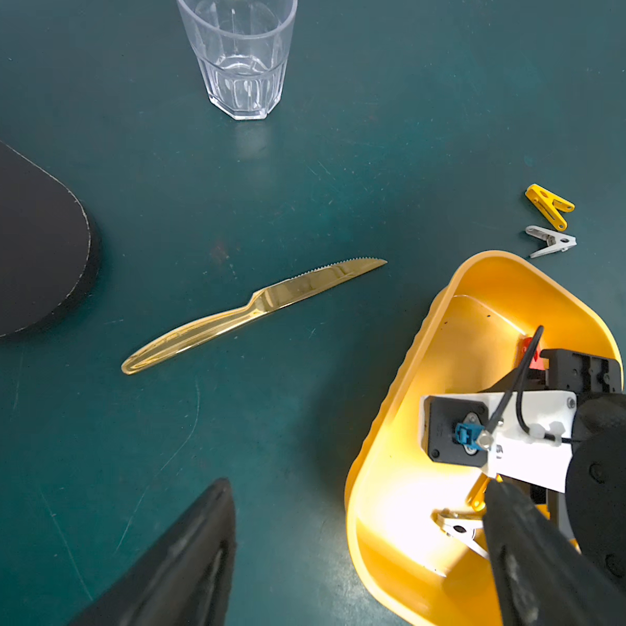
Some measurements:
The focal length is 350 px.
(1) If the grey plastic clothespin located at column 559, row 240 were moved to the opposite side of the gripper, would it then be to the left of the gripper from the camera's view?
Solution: Yes.
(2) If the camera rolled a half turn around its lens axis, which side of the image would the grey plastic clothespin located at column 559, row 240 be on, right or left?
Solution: Left.
